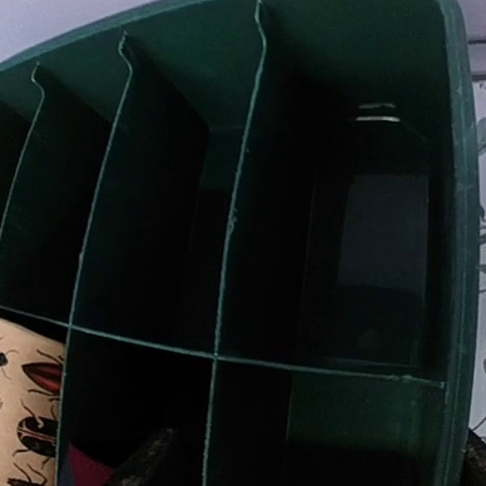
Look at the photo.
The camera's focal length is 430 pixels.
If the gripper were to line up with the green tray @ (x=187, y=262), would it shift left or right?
left
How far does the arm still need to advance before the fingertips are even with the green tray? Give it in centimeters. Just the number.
10.1
